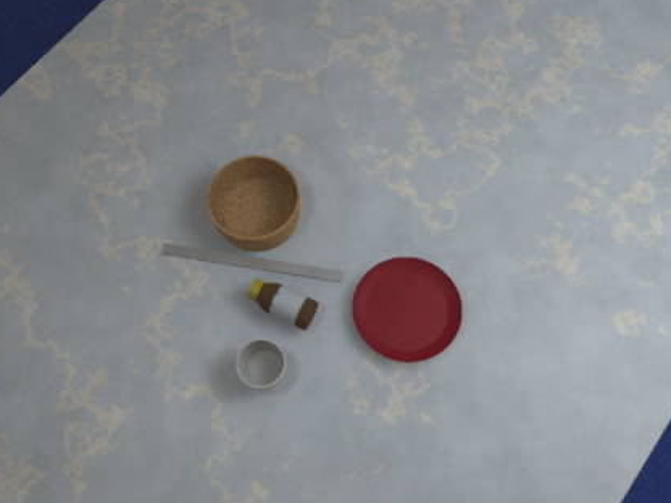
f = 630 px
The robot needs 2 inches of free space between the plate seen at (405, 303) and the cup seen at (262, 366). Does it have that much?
Yes
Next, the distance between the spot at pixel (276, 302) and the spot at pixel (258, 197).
About 7 inches
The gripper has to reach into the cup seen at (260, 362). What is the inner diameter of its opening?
About 2 inches
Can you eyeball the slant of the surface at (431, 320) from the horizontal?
About 0 deg
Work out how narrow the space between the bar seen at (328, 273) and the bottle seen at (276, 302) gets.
About 1 inch
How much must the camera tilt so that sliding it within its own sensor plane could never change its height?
About 21 deg
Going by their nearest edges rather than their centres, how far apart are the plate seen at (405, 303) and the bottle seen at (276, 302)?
About 2 inches
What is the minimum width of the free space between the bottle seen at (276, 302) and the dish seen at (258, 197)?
About 2 inches
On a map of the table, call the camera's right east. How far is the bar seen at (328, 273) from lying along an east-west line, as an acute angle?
About 9 deg
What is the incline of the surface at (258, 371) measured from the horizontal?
About 0 deg
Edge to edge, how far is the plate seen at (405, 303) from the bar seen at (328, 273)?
About 1 inch
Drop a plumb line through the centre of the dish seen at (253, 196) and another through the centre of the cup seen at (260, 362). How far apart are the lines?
About 9 inches
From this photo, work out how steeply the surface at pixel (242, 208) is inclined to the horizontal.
About 0 deg
